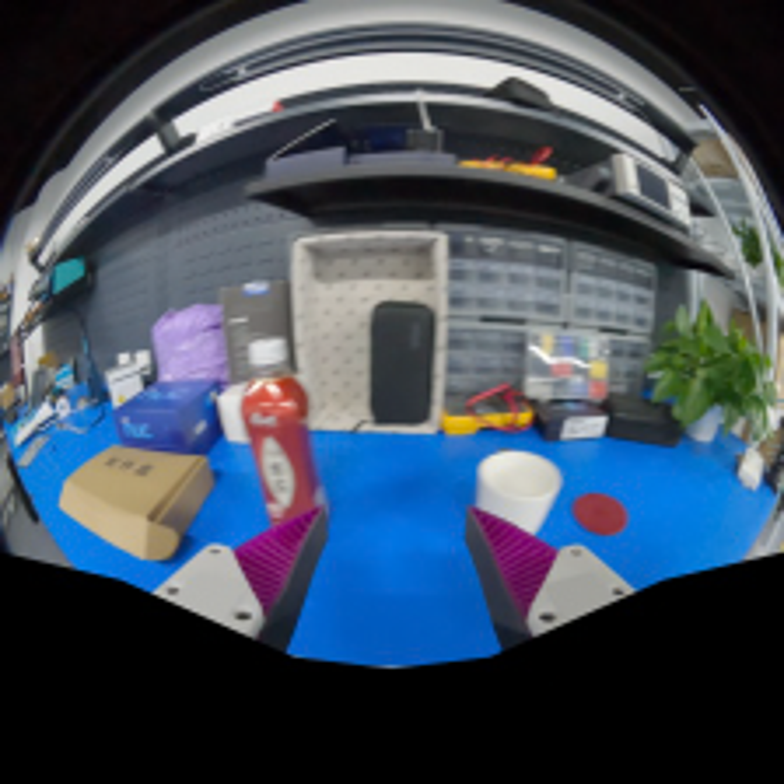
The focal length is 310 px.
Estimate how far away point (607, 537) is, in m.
0.27
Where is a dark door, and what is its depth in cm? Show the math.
Location: (400, 365)
Edges: (404, 302), (404, 421)
Size in pixels = 421 - 302 = 119 px
Real size ≈ 20.9 cm
Distance from the camera = focal length × real size / size in pixels = 310 × 20.9 / 119 = 54.4 cm
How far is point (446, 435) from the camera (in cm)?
54.4
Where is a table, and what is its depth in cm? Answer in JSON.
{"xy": [404, 561], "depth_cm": 28.3}
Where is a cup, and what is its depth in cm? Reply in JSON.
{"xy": [516, 488], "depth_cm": 31.7}
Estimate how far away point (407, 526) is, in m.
0.34
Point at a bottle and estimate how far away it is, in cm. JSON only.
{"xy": [278, 446], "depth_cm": 24.8}
